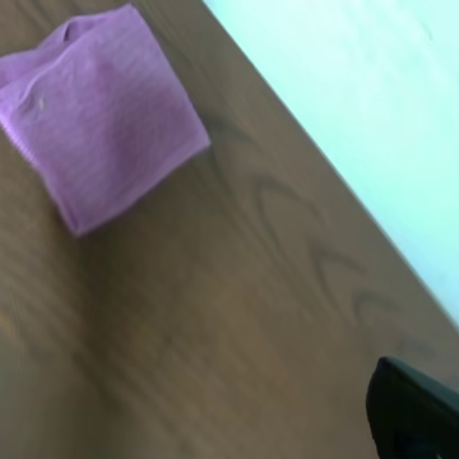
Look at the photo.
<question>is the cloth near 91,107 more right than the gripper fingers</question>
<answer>no</answer>
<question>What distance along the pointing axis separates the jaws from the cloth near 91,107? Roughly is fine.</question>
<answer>0.23 m forward.</answer>
